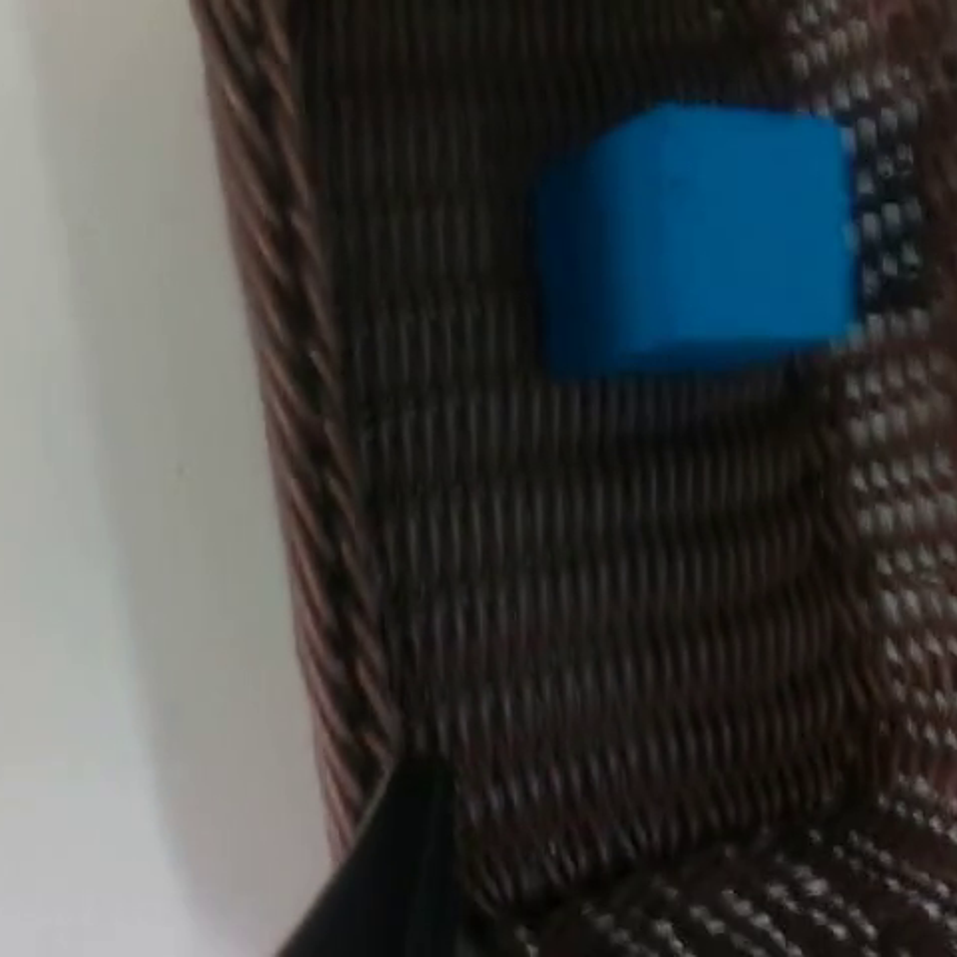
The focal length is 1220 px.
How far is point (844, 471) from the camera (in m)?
0.33
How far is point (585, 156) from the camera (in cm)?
28.2
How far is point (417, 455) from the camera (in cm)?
29.7
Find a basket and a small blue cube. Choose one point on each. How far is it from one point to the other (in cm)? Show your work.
Basket: at (712, 629), depth ~ 32.5 cm
Small blue cube: at (690, 240), depth ~ 26.2 cm
Difference in the image plane ~ 9.2 cm
Depth difference = 32.5 - 26.2 = 6.3 cm
Total distance = sqrt(difference in the image plane**2 + depth difference**2) = sqrt(9.2**2 + 6.3**2) = 11.2 cm
